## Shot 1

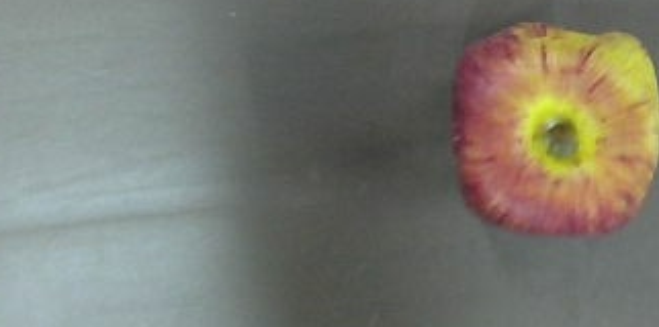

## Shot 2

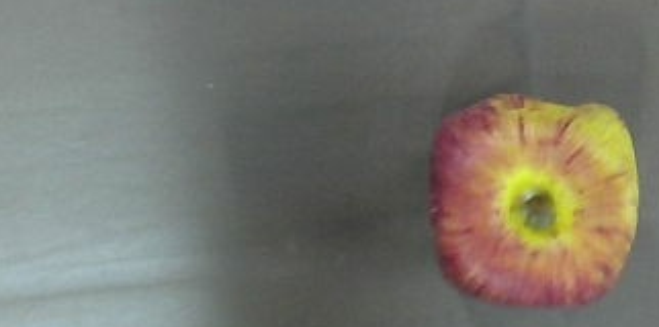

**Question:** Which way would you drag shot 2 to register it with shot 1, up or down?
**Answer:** Up.

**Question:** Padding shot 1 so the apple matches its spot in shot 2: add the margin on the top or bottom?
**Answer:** Top.

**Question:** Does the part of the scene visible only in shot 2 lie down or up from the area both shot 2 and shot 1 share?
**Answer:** Up.

